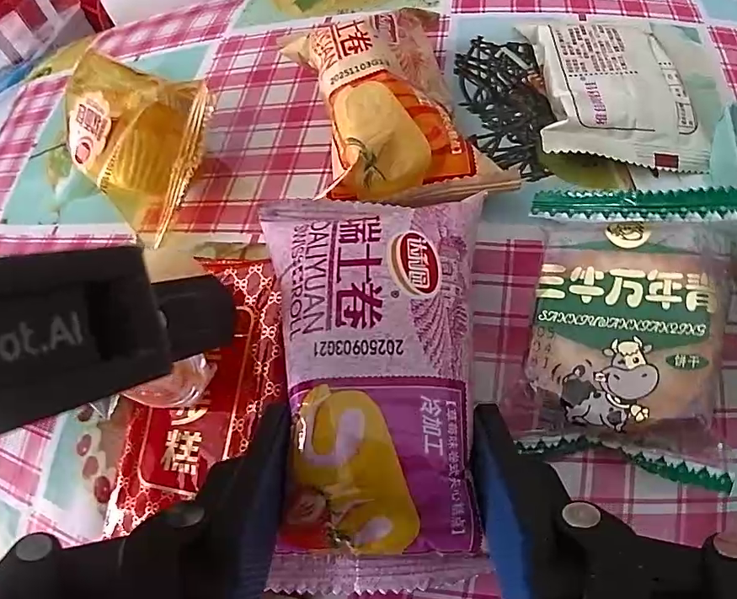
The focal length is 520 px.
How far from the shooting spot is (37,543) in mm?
66

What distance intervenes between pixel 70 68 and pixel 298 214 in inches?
10.99

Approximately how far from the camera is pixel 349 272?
0.393 ft

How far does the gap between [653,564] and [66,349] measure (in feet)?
0.295

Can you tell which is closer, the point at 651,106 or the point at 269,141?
the point at 651,106

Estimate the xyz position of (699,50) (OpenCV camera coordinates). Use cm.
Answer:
(14.5, -10.8, 17.3)

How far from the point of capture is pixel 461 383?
0.111m

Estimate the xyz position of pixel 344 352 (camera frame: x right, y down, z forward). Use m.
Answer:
(-0.005, 0.012, 0.112)

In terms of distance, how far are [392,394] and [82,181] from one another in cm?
21.6

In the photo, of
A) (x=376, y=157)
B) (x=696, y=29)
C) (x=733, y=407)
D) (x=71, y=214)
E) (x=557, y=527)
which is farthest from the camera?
(x=71, y=214)

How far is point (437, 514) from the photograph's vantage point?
99mm

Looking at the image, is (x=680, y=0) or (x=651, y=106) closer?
(x=651, y=106)

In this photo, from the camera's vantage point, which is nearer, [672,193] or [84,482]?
[672,193]

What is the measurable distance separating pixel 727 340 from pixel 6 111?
440 mm

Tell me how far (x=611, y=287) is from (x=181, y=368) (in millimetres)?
116

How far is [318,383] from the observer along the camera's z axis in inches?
4.33

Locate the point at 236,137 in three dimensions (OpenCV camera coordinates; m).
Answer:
(-0.059, -0.071, 0.216)

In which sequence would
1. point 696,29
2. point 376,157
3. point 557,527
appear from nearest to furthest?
point 557,527 → point 376,157 → point 696,29

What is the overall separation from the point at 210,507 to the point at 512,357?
0.092 m

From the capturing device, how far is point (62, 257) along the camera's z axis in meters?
0.052

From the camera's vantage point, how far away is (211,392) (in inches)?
5.73

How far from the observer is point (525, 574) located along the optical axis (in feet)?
0.225

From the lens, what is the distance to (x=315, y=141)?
0.203m
